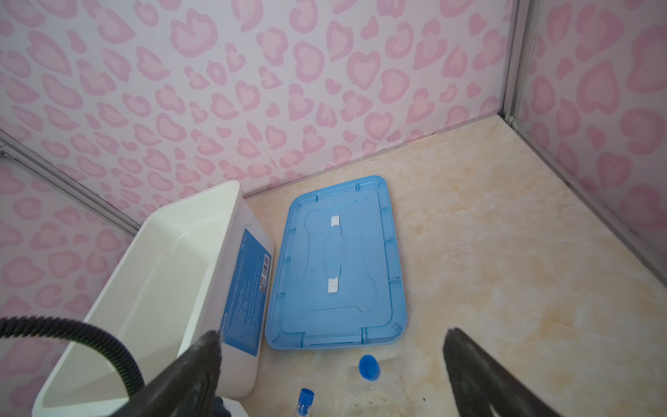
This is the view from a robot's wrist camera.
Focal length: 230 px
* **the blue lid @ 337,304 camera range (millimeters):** 399
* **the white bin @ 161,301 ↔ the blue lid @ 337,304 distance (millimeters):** 348
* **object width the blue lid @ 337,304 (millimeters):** 248
